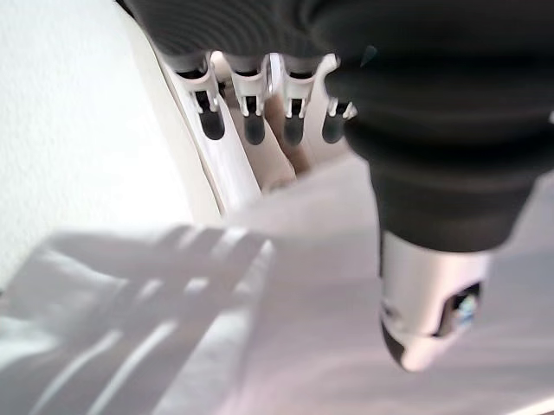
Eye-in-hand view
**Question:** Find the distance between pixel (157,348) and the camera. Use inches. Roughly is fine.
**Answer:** 7 inches

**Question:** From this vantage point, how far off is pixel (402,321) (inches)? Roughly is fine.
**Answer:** 4 inches

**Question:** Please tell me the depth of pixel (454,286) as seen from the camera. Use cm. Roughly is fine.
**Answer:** 8 centimeters

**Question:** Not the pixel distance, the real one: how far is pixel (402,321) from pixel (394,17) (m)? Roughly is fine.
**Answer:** 0.08 meters

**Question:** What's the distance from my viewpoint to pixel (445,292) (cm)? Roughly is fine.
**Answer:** 8 centimeters

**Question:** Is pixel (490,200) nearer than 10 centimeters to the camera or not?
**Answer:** Yes

